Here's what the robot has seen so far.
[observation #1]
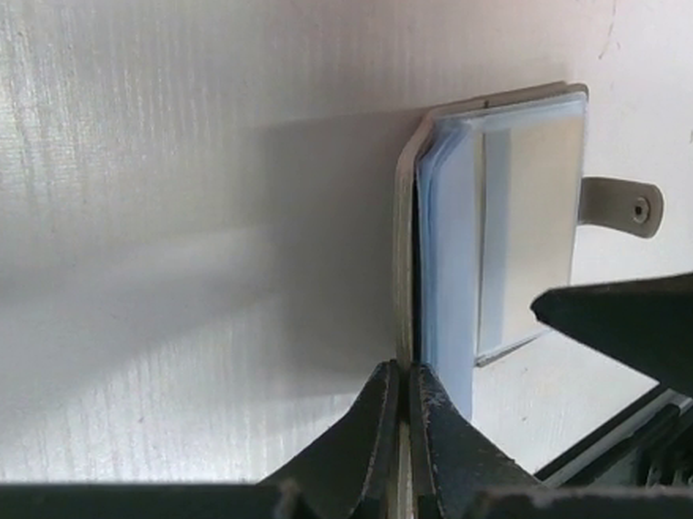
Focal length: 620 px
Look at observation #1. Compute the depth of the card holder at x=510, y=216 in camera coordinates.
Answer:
22.1cm or so.
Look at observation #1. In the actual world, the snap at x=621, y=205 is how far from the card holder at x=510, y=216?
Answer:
It comes to 5.5cm.
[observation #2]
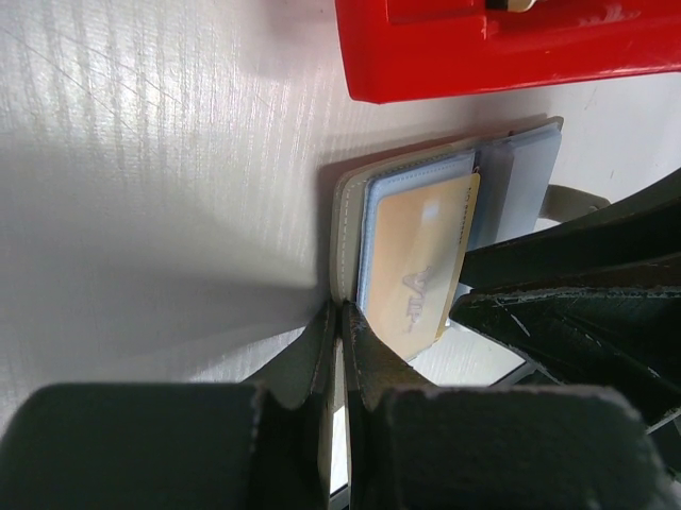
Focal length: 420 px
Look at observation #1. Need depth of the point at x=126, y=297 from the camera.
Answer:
Roughly 14.5cm.
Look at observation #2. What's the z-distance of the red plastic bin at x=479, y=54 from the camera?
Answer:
It's about 7.4cm away.
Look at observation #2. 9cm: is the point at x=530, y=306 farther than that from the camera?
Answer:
yes
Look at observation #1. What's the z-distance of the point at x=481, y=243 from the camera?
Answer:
Its depth is about 21.3cm.
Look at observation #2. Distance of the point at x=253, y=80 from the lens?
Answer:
Estimated at 9.6cm.
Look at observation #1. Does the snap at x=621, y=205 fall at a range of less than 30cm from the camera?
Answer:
yes
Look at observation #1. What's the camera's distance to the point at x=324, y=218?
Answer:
It's about 17.7cm away.
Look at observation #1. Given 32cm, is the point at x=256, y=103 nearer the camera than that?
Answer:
yes
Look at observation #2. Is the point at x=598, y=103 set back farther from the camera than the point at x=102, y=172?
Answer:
yes
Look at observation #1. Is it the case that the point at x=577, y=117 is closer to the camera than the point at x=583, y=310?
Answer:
no
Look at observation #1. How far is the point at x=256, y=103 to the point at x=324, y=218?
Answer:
Approximately 3.8cm.
